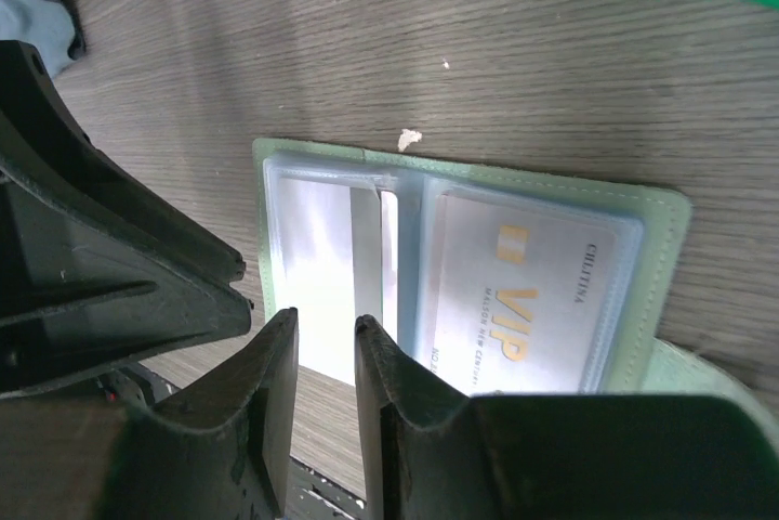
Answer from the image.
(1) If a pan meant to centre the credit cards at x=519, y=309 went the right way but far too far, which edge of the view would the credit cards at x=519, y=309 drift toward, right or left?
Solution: left
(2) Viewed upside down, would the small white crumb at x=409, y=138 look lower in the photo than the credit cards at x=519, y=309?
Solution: yes
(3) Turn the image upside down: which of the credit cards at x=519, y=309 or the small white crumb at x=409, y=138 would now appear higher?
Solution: the credit cards
